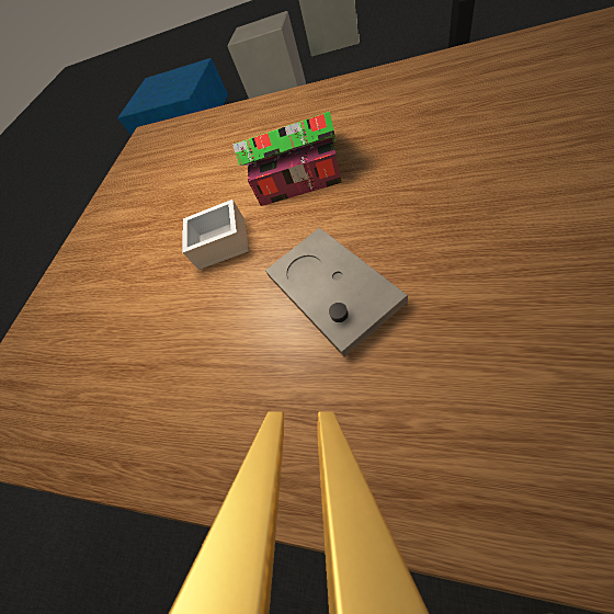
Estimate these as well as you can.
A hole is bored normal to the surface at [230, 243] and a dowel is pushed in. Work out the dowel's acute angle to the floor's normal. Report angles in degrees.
90

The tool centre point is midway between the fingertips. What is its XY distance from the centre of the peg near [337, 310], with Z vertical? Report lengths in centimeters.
15.2

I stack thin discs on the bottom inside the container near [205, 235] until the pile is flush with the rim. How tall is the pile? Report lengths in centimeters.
3.5

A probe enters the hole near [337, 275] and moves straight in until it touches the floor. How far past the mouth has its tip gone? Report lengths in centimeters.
0.4

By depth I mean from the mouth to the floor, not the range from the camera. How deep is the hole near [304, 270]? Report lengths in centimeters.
0.3

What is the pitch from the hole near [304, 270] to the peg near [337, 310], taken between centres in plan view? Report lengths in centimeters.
8.4

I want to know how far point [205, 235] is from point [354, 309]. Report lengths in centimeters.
29.5

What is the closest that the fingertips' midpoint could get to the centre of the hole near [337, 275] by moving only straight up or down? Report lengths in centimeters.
20.6

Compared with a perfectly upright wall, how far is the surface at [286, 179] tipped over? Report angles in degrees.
0

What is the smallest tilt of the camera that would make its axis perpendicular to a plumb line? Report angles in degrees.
56

